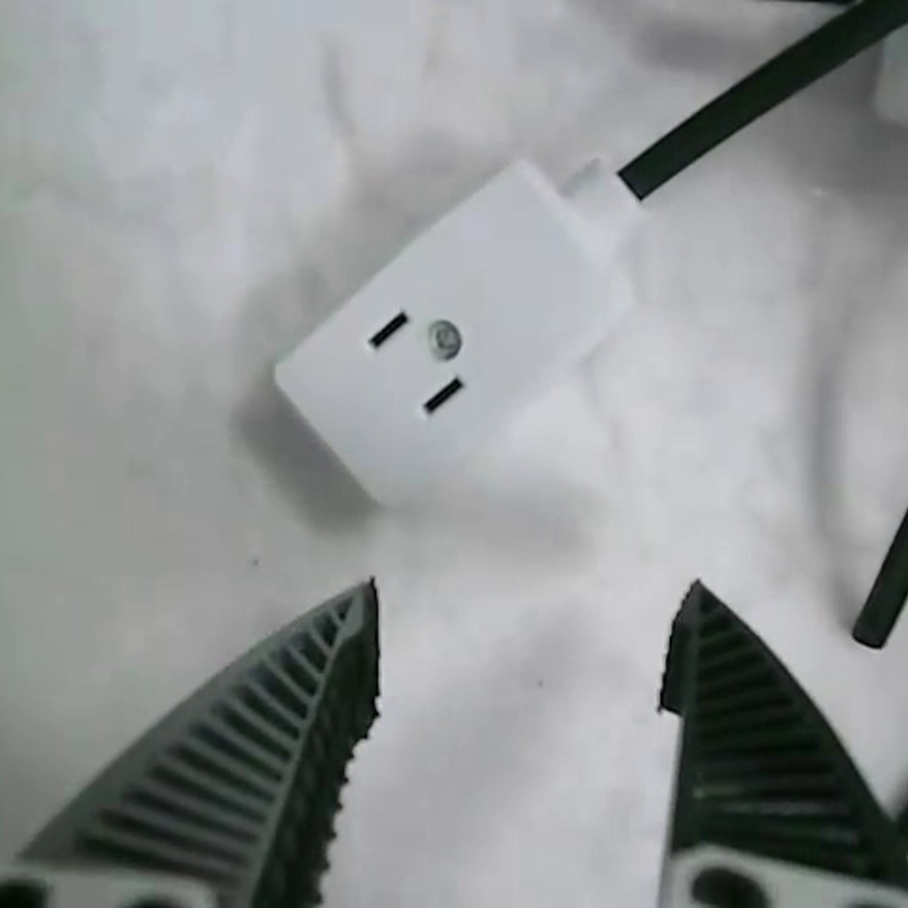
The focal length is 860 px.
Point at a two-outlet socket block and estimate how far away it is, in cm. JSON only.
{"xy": [509, 288], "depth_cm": 10.5}
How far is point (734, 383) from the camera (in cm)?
12.2
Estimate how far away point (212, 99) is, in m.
0.121
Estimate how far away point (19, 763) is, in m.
0.144
